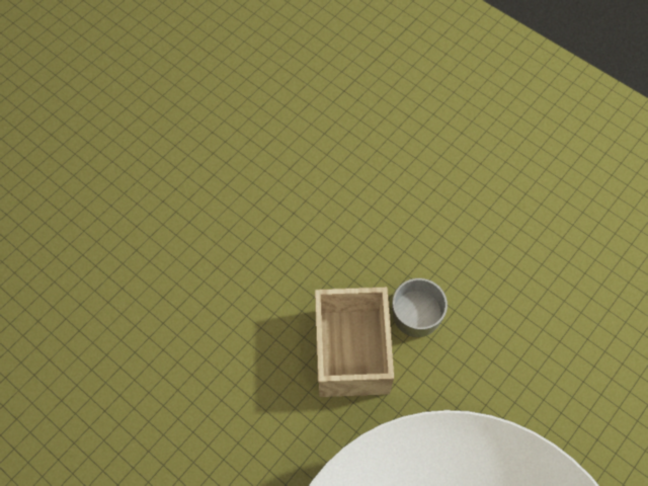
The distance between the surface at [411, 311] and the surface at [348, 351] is 0.060 meters.
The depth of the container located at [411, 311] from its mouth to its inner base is 0.020 meters.
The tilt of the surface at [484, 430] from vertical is 37°.
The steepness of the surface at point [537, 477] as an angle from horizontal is 47°.
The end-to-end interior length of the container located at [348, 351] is 0.063 meters.
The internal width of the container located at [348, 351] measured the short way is 0.047 meters.
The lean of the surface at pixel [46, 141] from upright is 90°.
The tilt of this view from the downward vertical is 25°.
